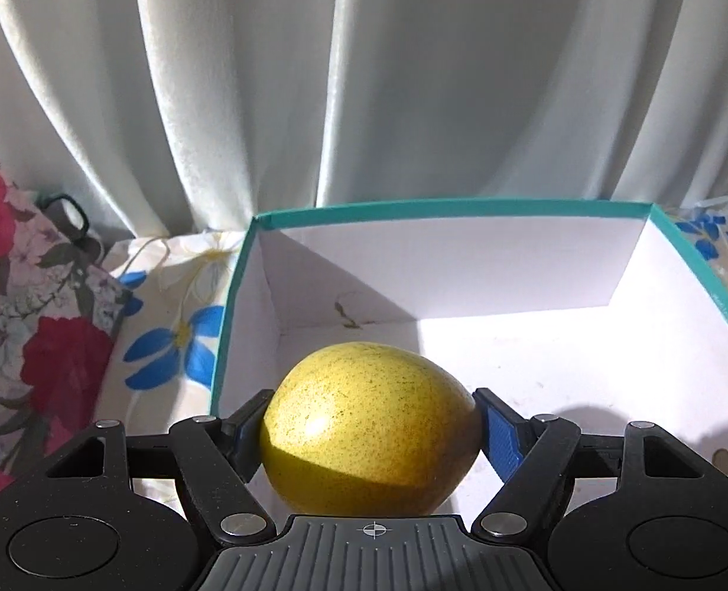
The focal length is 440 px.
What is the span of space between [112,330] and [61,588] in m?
0.33

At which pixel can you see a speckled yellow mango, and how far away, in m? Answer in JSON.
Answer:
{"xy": [370, 425], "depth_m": 0.104}

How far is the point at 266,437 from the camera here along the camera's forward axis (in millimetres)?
114

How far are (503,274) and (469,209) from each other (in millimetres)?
65

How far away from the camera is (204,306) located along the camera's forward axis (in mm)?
358

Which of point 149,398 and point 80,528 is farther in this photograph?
point 149,398

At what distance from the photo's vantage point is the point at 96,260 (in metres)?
0.41

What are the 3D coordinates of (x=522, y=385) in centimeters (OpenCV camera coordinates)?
(11.2, 6.4, 29.5)

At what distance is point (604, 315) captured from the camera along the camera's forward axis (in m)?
0.34

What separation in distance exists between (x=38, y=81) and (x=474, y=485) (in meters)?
0.44

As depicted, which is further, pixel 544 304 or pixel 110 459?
pixel 544 304

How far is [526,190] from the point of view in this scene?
1.473ft

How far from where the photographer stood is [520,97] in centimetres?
36.5

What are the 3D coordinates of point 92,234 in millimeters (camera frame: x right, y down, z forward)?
(-305, -67, 425)

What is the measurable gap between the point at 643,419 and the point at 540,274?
0.14 metres

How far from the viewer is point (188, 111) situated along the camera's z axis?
31.5cm

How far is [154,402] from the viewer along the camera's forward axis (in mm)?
292

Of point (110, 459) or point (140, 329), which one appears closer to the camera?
point (110, 459)
